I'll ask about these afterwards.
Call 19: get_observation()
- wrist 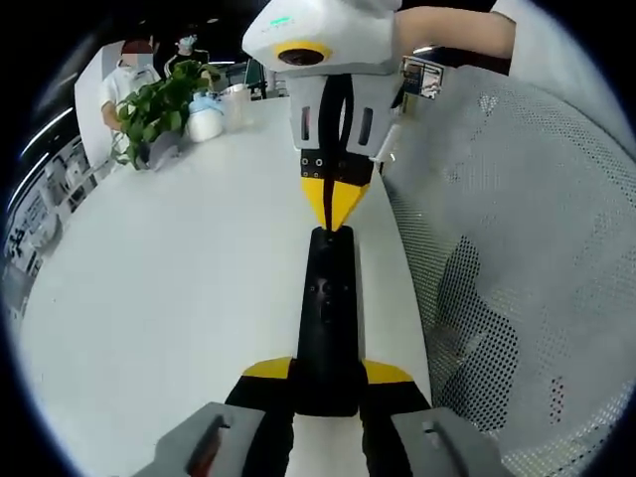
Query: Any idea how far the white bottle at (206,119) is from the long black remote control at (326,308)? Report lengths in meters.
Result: 0.596 metres
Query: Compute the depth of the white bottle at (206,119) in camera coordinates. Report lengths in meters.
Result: 0.409 metres
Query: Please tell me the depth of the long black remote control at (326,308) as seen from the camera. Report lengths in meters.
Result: 0.133 metres
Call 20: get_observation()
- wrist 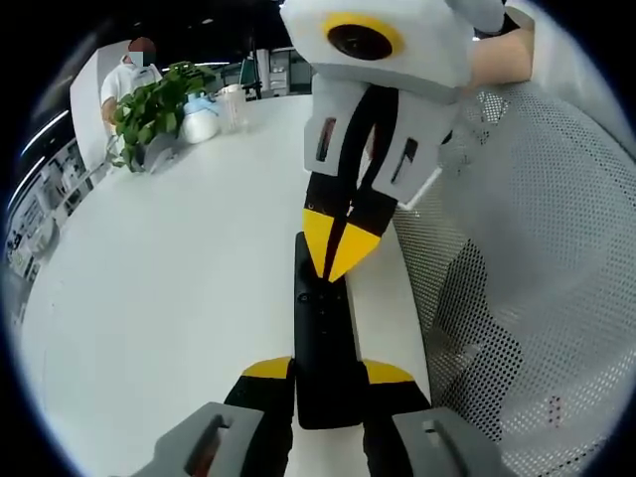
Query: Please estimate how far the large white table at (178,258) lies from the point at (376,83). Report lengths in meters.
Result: 0.229 metres
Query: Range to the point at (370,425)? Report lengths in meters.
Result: 0.061 metres
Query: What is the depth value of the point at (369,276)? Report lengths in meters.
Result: 0.171 metres
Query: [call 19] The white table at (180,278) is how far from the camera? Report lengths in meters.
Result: 0.166 metres
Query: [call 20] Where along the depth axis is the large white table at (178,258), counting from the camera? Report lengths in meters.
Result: 0.181 metres
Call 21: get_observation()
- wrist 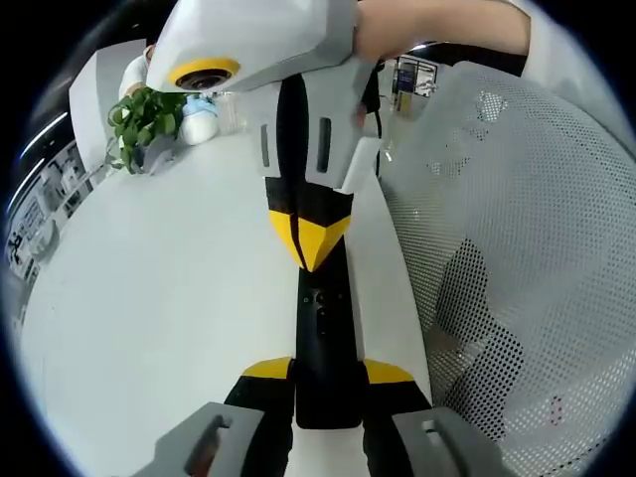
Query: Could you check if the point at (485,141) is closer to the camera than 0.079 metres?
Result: No
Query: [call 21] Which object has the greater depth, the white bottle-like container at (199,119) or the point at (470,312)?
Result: The white bottle-like container at (199,119)
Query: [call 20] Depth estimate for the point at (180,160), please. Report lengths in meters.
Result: 0.375 metres
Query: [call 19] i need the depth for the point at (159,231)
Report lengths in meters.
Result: 0.212 metres
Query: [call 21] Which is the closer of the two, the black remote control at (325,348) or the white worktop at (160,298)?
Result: The black remote control
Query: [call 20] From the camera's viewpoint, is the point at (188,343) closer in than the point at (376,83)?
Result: No
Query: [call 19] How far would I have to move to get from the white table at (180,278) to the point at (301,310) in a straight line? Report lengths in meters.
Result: 0.130 metres
